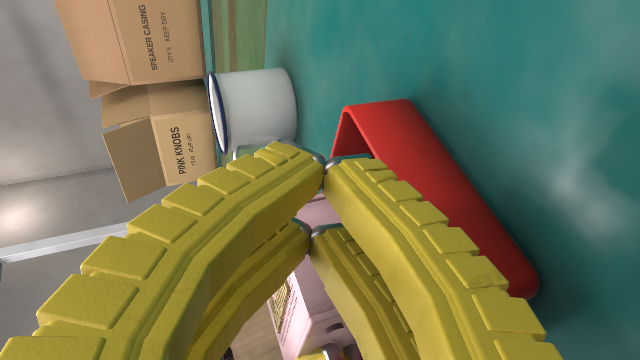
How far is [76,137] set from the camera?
2676 mm

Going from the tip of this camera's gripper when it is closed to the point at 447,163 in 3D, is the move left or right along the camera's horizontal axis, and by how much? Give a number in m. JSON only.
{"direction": "right", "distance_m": 0.062}

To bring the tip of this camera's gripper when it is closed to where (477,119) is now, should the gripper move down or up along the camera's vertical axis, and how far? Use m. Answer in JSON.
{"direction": "up", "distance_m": 0.036}

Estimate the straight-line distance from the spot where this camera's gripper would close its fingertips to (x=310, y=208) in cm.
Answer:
6.3

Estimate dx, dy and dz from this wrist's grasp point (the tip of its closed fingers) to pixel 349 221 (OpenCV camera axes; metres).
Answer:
(0.010, 0.004, -0.027)

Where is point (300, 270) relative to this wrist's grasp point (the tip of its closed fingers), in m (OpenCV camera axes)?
(-0.008, 0.034, 0.040)

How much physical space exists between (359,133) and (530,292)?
11.9 cm

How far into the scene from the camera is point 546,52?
0.454 ft

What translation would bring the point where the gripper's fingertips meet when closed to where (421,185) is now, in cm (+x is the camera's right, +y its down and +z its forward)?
(4.7, -0.6, 3.0)

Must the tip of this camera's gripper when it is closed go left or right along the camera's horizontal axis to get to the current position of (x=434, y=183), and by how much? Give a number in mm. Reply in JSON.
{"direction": "right", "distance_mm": 53}

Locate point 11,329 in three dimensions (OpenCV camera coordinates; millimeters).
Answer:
(-1739, 843, 2213)

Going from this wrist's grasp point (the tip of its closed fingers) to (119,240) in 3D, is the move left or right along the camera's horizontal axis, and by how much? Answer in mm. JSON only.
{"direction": "left", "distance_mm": 41}

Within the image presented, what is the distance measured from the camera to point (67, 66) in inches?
89.85

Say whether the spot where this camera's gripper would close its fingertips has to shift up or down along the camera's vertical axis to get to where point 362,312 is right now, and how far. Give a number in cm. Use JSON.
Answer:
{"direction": "down", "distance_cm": 3.1}

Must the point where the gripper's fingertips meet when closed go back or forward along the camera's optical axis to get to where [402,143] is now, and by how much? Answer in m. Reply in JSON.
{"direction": "forward", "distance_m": 0.046}

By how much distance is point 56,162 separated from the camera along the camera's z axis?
9.111 feet

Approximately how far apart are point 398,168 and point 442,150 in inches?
1.12

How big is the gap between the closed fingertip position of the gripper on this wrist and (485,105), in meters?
0.09

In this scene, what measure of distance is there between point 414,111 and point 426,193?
55 mm

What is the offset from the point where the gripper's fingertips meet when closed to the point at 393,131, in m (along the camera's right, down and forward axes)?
(0.038, -0.033, 0.050)
